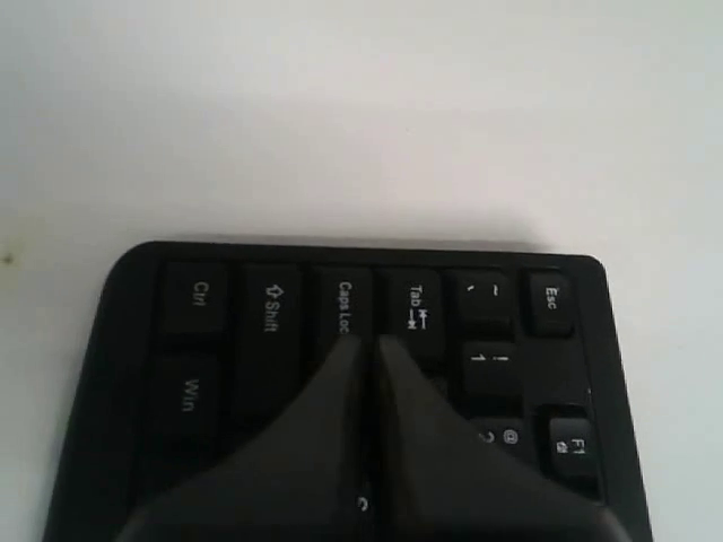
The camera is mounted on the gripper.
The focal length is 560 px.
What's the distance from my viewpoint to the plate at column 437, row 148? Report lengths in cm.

no plate in view

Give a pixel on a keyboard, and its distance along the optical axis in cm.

column 216, row 299, 14.5 cm

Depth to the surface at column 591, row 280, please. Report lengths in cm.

~16.2 cm

